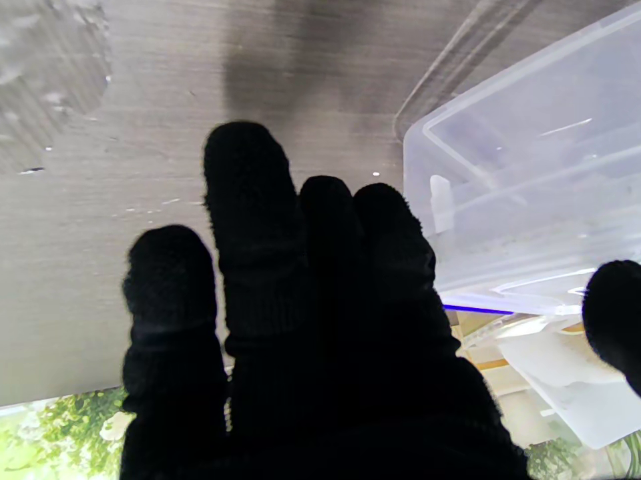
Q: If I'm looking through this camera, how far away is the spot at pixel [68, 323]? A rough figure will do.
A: roughly 11 in
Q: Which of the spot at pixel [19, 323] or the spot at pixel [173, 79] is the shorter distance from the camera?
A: the spot at pixel [173, 79]
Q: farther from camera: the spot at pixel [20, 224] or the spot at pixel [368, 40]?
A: the spot at pixel [20, 224]
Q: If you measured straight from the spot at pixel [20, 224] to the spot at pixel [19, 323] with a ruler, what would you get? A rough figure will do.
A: roughly 5 in
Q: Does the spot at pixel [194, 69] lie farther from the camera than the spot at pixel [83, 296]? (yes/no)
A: no
